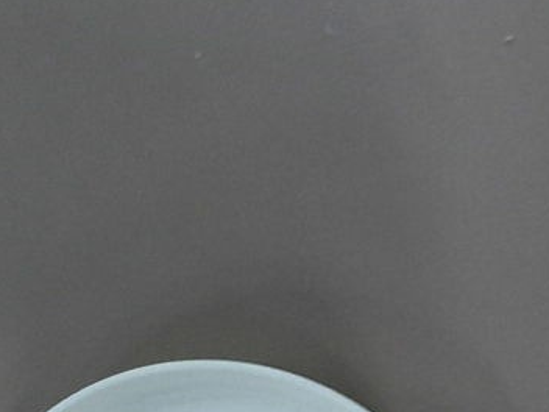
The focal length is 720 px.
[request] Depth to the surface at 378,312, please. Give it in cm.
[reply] 27.4 centimeters
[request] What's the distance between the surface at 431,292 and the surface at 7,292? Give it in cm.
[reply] 17.3 centimeters
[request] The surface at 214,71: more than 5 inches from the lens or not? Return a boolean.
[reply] true
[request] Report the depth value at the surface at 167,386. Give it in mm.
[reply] 268 millimeters
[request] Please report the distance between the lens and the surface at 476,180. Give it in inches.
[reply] 10.7 inches
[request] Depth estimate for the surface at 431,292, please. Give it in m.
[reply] 0.270 meters
